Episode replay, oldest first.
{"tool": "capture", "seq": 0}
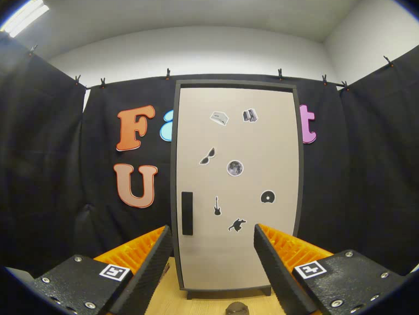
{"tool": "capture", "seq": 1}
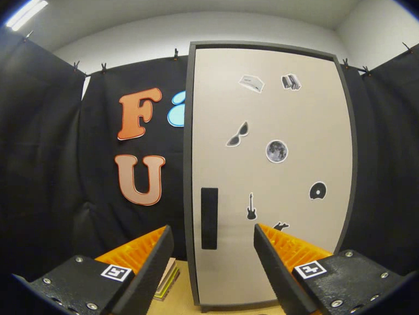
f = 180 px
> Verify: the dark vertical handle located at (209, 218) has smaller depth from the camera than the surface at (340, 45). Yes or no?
Yes
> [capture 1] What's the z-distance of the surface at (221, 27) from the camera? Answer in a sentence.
It's 121.5 centimetres away.
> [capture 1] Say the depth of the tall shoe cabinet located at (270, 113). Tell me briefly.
Somewhere near 31.0 centimetres.
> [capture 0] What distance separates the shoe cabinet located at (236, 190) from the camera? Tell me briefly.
45.5 centimetres from the camera.
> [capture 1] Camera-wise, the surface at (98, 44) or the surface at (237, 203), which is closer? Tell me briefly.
The surface at (237, 203), it seems.
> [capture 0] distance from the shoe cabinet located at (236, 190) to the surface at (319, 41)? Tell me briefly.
249.7 centimetres or so.
